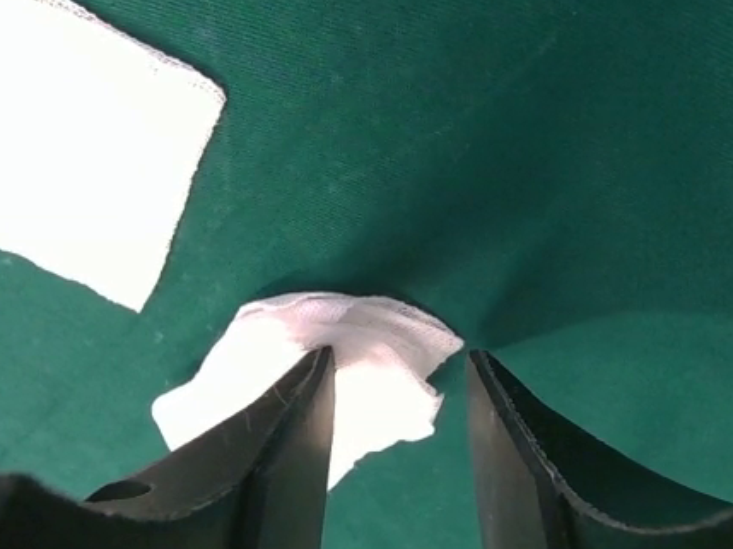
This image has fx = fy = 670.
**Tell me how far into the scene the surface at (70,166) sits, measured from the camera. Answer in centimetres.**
13.7 cm.

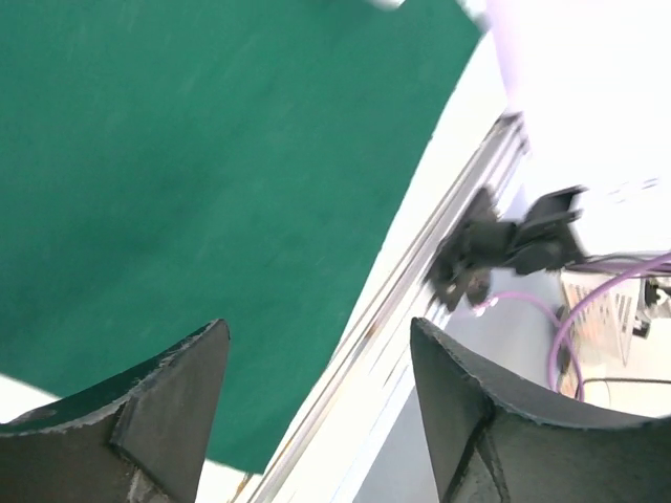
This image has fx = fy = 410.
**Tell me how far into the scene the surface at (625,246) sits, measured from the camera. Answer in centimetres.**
40.7 cm.

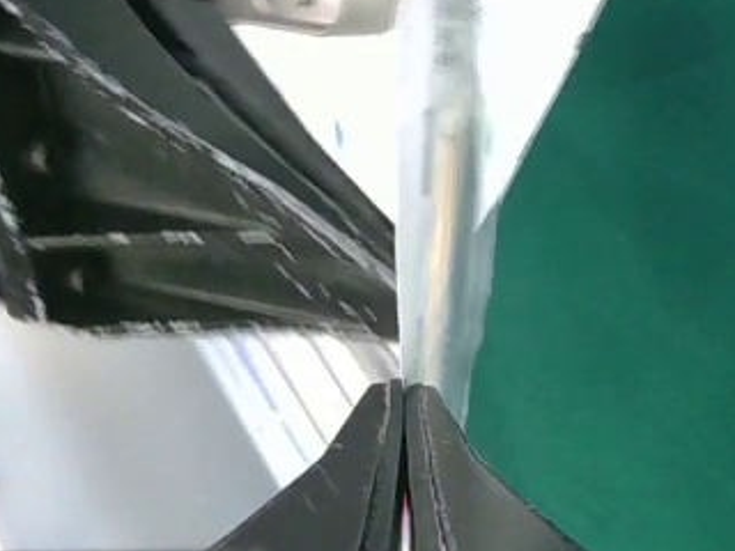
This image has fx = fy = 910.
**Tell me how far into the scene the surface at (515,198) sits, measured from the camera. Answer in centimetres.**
29.5 cm.

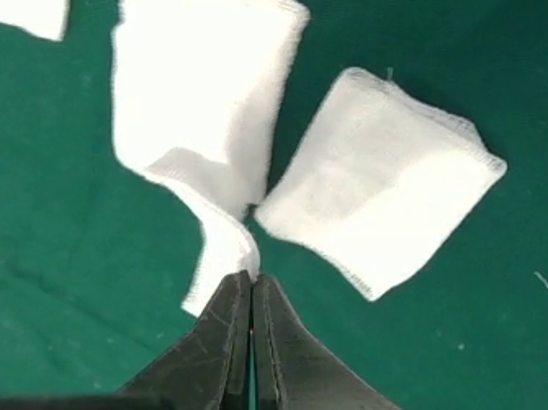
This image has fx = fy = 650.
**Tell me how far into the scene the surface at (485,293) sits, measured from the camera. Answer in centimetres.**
19.5 cm.

